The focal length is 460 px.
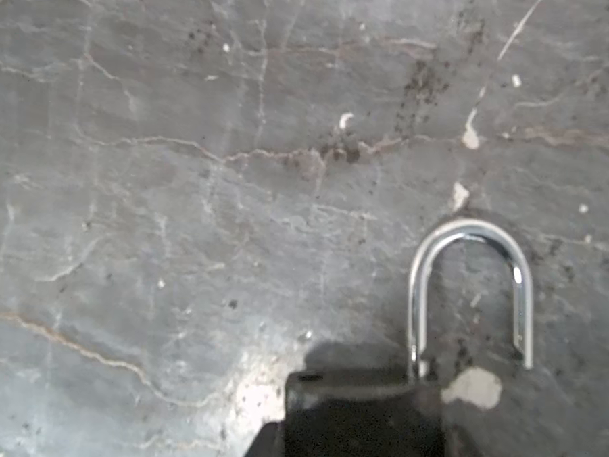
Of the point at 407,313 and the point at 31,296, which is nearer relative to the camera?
the point at 407,313

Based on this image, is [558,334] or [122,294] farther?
[122,294]

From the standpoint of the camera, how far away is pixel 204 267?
11.1cm

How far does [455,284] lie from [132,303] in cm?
7.5

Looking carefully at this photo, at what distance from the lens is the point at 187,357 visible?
11.2 centimetres

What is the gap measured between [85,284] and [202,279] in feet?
0.097

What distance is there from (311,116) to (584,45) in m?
0.062

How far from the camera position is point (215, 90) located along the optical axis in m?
0.109

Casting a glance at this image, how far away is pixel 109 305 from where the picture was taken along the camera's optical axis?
11.7 centimetres

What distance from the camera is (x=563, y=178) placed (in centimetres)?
9.0

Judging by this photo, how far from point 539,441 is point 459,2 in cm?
9.1

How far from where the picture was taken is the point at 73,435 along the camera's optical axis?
4.73 inches

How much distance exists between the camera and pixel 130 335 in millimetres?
116

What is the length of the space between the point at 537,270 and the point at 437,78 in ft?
0.148

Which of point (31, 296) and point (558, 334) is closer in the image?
point (558, 334)

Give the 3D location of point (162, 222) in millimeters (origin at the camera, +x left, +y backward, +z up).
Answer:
(33, -113, 2)

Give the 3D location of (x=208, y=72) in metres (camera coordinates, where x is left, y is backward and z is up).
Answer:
(0.022, -0.110, 0.035)

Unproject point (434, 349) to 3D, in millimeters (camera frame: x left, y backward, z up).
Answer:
(-29, -98, -24)

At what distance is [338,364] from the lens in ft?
0.339

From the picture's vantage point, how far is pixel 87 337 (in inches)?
4.68

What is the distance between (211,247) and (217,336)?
0.019m
